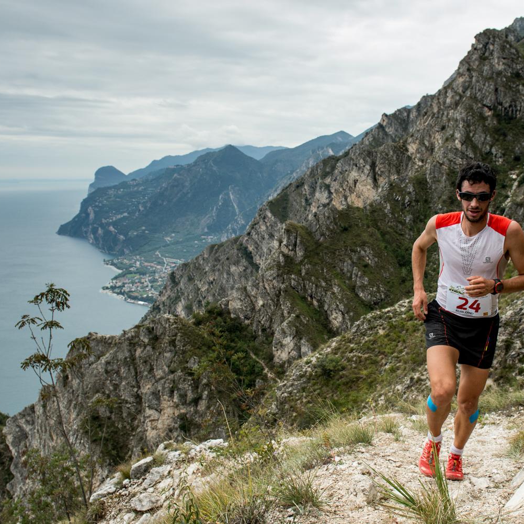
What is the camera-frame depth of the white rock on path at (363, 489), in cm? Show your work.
Opposite edges: (348, 491), (378, 491)
Real span across the line of sight ≈ 26.3 cm
Span in the image = 378 - 348 = 30 px
Focal length ≈ 390 px
Depth = focal length × real span / span in the image = 390 × 26.3 / 30 = 341.9 cm
